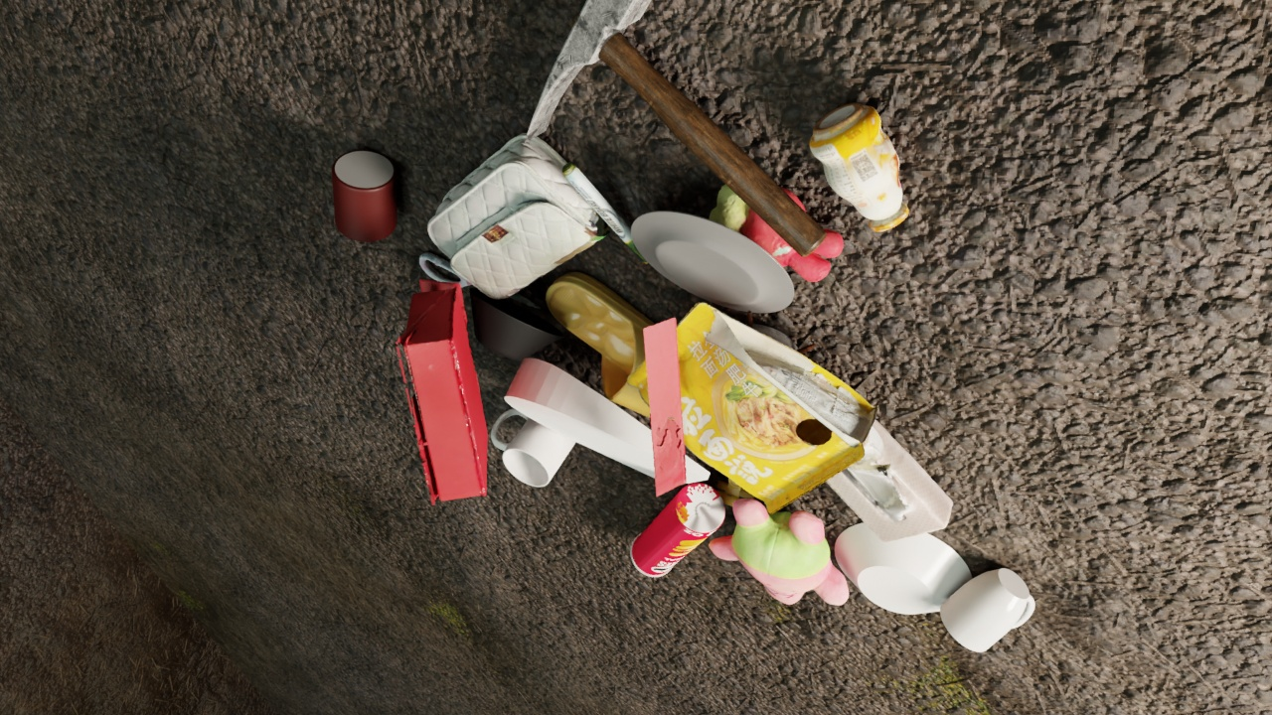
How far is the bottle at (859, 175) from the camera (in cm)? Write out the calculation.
Opposite edges: (833, 110), (892, 228)
Real size across the line of sight ≈ 11.4 cm
Size in pixels = √((892 − 833)² + (228 − 110)²) = 132 px
Focal length ≈ 910 px
Distance = focal length × real size ÷ size in pixels = 910 × 11.4 ÷ 132 = 78.6 cm
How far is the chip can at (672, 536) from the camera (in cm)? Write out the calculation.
Opposite edges: (637, 570), (717, 492)
Real size across the line of sight ≈ 15.4 cm
Size in pixels = √((717 − 637)² + (570 − 492)²) = 112 px
Distance = focal length × real size ÷ size in pixels = 910 × 15.4 ÷ 112 = 125.1 cm
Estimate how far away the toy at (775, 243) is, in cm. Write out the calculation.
Opposite edges: (718, 192), (831, 266)
Real size across the line of sight ≈ 13.0 cm
Size in pixels = √((831 − 718)² + (266 − 192)²) = 135 px
Distance = focal length × real size ÷ size in pixels = 910 × 13.0 ÷ 135 = 87.6 cm
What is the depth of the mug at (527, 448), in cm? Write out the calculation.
Opposite edges: (490, 428), (561, 465)
Real size across the line of sight ≈ 11.1 cm
Size in pixels = √((561 − 490)² + (465 − 428)²) = 80 px
Distance = focal length × real size ÷ size in pixels = 910 × 11.1 ÷ 80 = 126.3 cm
